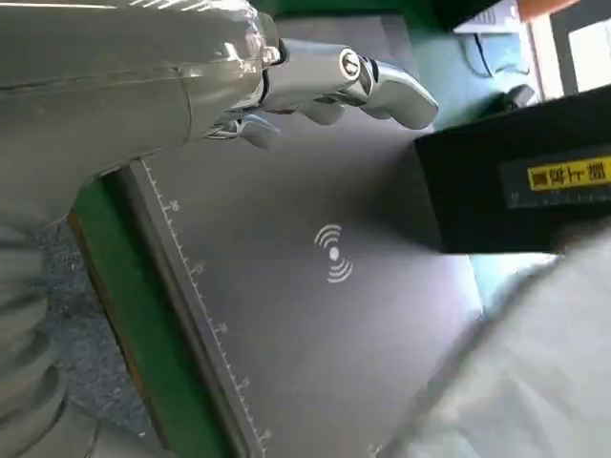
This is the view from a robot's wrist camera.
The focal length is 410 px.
Could you check if the point at column 474, row 221 is closer to the camera than 20 centimeters? Answer in JSON.

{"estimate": false}

Could you check if the point at column 474, row 43 is closer to the camera than 100 centimeters? Answer in JSON.

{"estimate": true}

Could you check if the point at column 454, row 265 is closer to the camera than 70 centimeters? Answer in JSON.

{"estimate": true}

Could you check if the point at column 520, row 149 is closer to the camera than 60 centimeters? Answer in JSON.

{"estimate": true}

Could you check if the point at column 479, row 90 is closer to the camera than 83 centimeters? Answer in JSON.

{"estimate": true}

Could you check if the point at column 185, row 300 is closer to the camera than 10 centimeters? Answer in JSON.

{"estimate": false}

distance from camera to the point at column 232, row 403? Report lengths in centimetres. Answer in JSON.

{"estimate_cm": 30}

How far from the point at column 454, row 265 is the point at column 520, row 149? Report lengths in centimetres. Answer in JSON.

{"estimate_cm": 17}

